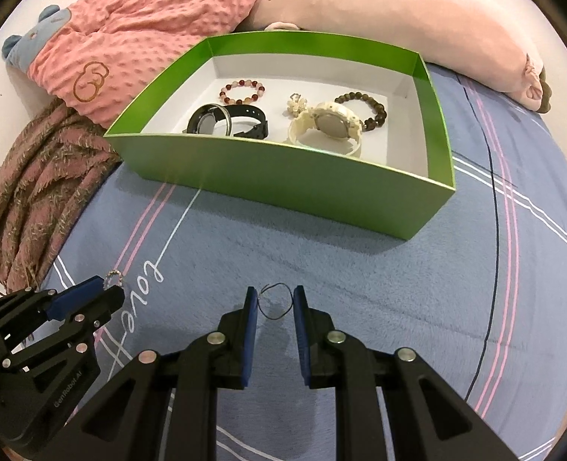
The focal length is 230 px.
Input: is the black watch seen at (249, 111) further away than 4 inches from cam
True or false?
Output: true
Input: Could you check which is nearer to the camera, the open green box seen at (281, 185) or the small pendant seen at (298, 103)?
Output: the open green box
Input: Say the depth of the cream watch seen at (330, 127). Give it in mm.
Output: 194 millimeters
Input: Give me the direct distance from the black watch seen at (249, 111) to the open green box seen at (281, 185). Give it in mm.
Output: 117 millimeters
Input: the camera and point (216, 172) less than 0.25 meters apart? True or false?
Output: true
